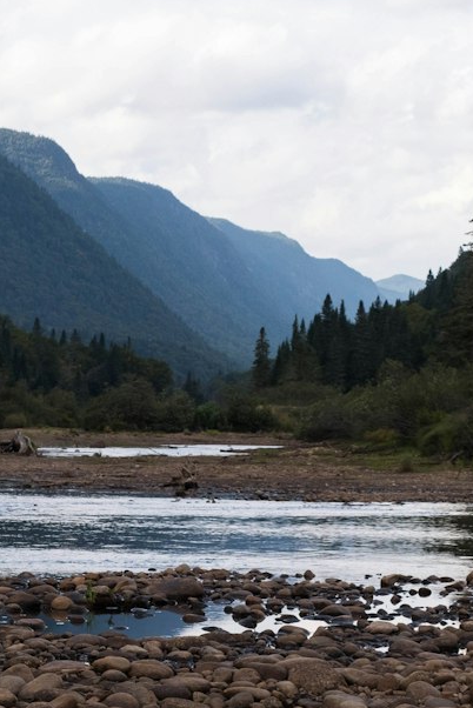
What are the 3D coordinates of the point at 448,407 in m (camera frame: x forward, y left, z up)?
(65.19, -9.29, -2.39)

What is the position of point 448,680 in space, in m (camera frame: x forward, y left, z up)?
(12.77, -1.84, -2.83)

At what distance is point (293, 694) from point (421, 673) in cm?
142

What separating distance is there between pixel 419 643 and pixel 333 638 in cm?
93

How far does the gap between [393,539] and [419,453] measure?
33586 mm

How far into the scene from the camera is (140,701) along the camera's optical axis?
11708 millimetres

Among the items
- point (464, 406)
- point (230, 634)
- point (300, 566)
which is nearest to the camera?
point (230, 634)

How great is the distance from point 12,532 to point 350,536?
678 cm

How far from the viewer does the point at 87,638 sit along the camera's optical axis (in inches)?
590

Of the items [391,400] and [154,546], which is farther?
[391,400]

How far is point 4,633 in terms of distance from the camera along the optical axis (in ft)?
49.5

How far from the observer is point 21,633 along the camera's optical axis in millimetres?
14944

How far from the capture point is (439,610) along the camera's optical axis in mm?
17873

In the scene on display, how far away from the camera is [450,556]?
25566 millimetres

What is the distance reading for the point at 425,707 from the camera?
11.4 meters

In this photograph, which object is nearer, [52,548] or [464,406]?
[52,548]

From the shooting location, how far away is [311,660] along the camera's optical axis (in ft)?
42.7

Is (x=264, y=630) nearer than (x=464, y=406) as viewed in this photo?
Yes

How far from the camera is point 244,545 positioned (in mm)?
27315

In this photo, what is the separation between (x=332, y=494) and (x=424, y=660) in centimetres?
3049

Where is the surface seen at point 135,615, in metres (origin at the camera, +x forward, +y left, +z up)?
(17.98, 1.23, -3.22)

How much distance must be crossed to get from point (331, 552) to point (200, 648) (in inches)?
465

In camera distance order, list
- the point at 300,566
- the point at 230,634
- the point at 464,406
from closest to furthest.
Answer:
the point at 230,634, the point at 300,566, the point at 464,406
